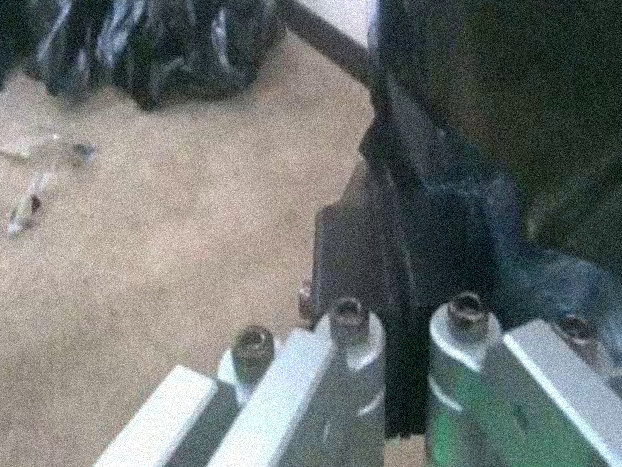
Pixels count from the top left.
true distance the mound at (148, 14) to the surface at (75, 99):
16.3 cm
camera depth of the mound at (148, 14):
78.7 cm
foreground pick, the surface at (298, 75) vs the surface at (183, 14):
the surface at (183, 14)
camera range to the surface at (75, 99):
81.4 cm
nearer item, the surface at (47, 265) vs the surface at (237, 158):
the surface at (47, 265)
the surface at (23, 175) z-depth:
69.8 cm
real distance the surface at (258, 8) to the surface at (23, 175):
39.7 cm
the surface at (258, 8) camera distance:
78.9 cm
